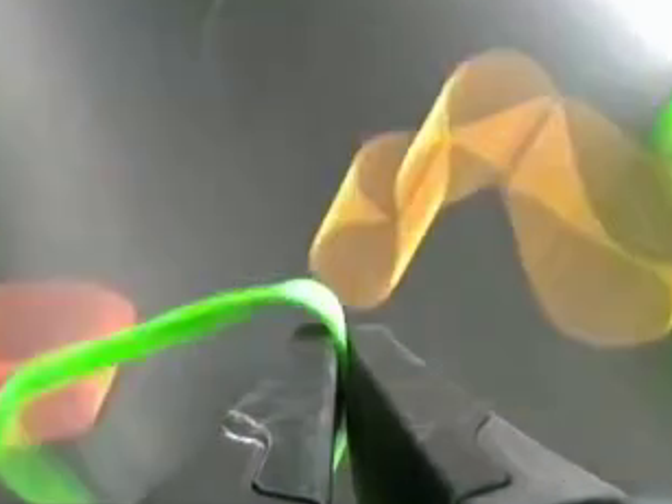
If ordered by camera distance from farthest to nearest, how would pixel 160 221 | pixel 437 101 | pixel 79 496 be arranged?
pixel 437 101 → pixel 160 221 → pixel 79 496

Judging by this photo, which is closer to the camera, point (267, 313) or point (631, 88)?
point (267, 313)

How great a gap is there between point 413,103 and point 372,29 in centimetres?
2.7

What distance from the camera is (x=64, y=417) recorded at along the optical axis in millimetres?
178

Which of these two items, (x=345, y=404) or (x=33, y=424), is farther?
(x=33, y=424)

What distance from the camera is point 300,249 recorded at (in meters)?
0.20

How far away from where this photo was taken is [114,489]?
0.577 ft

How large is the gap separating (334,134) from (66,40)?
8.4 centimetres

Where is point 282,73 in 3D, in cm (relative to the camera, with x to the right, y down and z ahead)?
(-1.7, -5.4, 21.2)

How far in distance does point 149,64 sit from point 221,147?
3.4 centimetres

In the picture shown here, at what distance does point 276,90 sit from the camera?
0.689 feet

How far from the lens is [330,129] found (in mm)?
209

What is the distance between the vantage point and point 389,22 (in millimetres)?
222

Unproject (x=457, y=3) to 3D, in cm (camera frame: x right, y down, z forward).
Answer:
(3.8, -7.9, 22.7)

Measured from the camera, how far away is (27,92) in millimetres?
198

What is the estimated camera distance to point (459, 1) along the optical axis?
8.95 inches

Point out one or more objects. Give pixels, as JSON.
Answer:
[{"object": "yellow band", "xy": [526, 201]}, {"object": "green rubber band", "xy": [134, 350]}]

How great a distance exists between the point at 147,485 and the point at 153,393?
0.075ft
